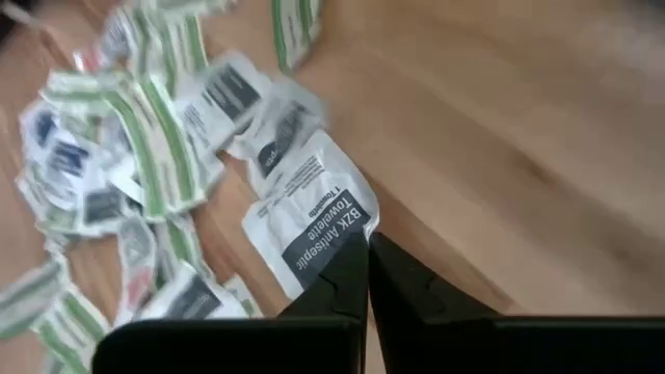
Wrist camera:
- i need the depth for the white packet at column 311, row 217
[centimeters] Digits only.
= 13
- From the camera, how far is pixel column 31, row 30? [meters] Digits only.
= 0.30
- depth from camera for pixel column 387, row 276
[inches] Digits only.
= 3
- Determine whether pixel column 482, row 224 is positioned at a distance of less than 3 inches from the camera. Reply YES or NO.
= NO
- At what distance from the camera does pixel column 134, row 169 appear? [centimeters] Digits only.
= 19
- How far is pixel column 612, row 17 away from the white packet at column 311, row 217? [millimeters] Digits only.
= 130
